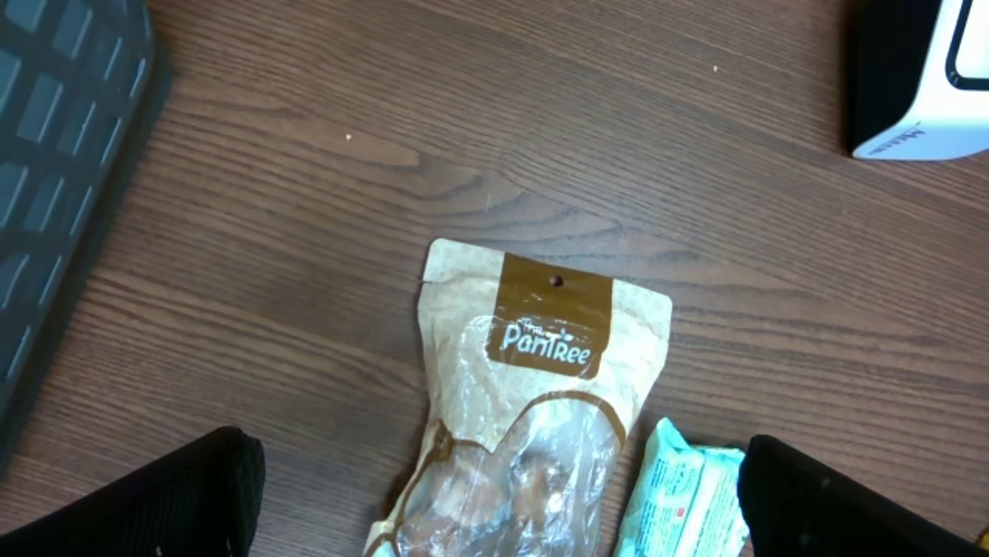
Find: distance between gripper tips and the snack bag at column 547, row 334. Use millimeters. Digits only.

191

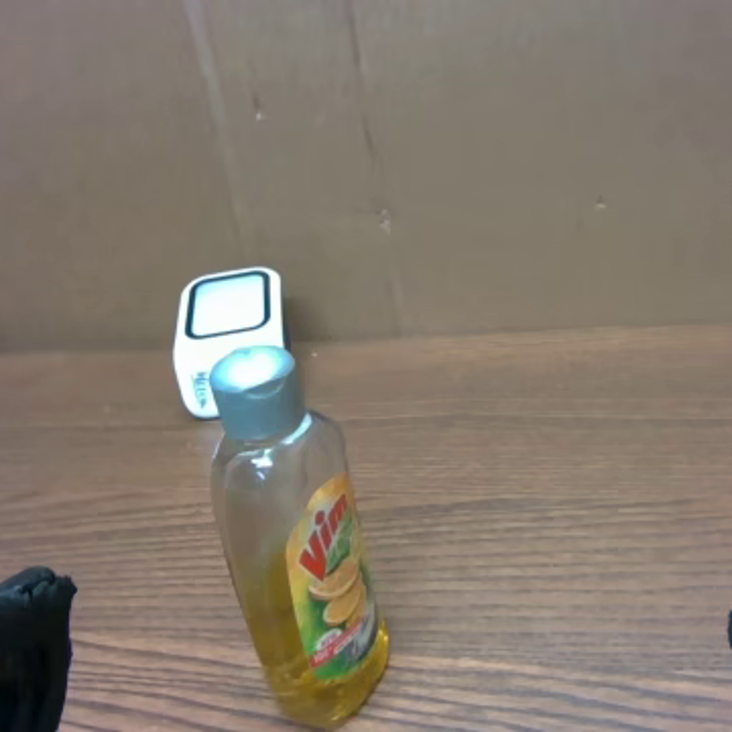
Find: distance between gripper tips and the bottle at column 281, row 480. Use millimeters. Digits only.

153

